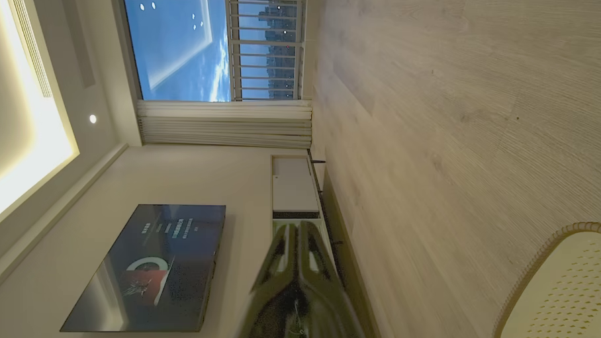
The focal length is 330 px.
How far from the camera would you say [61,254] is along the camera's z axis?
2.37m

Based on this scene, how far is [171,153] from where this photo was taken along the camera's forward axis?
4.02 m

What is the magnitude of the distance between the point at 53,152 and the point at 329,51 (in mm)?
2907

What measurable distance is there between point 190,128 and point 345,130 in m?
2.52

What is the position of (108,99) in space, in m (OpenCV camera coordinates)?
(-2.325, -0.837, 3.945)

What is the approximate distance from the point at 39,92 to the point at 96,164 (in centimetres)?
93.1

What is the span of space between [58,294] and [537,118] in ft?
8.58

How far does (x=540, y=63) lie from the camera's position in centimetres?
62.7

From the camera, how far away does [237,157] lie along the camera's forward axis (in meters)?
3.91

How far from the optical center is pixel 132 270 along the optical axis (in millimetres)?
2101

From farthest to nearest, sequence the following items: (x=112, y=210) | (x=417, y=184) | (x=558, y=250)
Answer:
(x=112, y=210), (x=417, y=184), (x=558, y=250)

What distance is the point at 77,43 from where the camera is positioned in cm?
354.4

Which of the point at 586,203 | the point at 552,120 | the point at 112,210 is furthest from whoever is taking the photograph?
the point at 112,210

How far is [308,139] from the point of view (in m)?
4.16

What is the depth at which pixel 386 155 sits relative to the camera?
58.43 inches

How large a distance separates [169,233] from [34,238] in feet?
3.69

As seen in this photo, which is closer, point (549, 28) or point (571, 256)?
point (571, 256)

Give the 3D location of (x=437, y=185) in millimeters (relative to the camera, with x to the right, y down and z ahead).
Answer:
(424, 53, 1027)

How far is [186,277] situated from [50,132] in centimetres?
240.2

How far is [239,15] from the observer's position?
4.00 m

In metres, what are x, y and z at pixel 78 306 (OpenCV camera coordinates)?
(-1.288, 0.801, 1.841)

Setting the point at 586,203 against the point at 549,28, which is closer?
the point at 586,203
